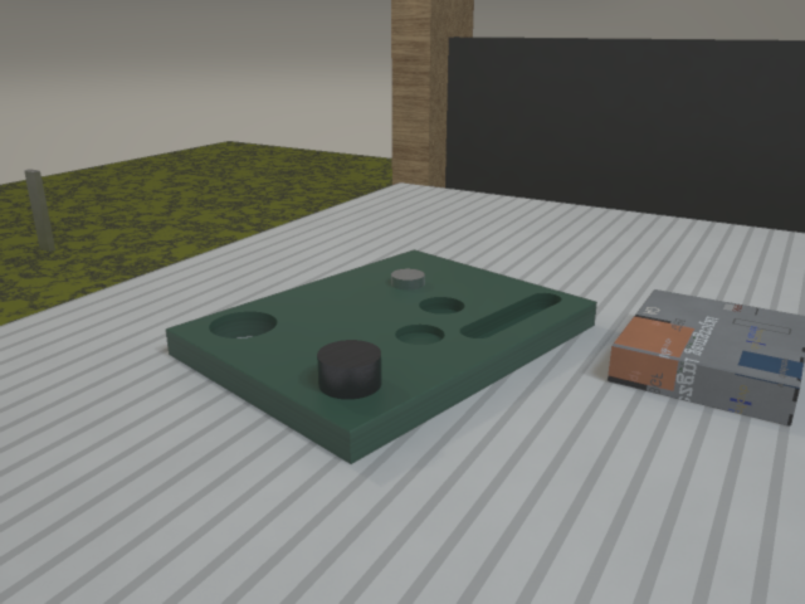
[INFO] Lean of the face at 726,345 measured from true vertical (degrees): 90
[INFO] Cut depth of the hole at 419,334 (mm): 5
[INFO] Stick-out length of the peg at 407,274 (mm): 7
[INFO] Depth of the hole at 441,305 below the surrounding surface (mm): 8
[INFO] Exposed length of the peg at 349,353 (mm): 16
